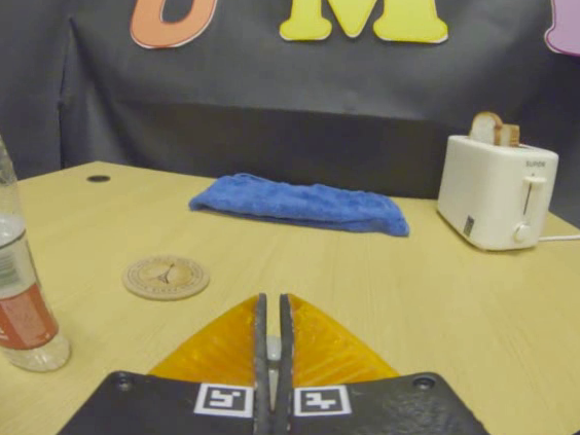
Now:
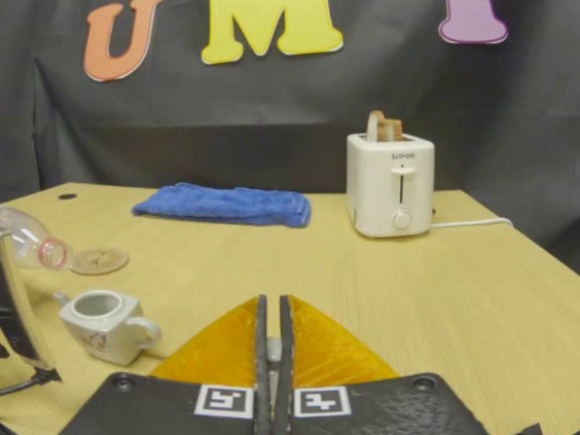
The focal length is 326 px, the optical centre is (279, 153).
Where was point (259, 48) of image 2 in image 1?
[351, 29]
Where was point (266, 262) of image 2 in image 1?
[393, 281]
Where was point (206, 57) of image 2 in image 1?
[285, 31]
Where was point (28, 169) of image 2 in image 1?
[49, 141]
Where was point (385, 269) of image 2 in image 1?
[519, 287]
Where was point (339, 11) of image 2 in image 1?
[443, 2]
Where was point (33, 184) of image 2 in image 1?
[53, 159]
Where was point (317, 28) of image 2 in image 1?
[420, 15]
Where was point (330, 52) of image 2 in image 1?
[433, 44]
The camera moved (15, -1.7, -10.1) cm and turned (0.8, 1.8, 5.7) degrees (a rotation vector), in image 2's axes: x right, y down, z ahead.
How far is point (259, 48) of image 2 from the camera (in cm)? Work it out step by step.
In image 1: (351, 29)
Lens distortion: too large to triangulate
Estimated depth ≈ 74.5 cm
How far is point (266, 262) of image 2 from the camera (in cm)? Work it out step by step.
In image 1: (393, 281)
Lens distortion: too large to triangulate
Estimated depth ≈ 42.8 cm
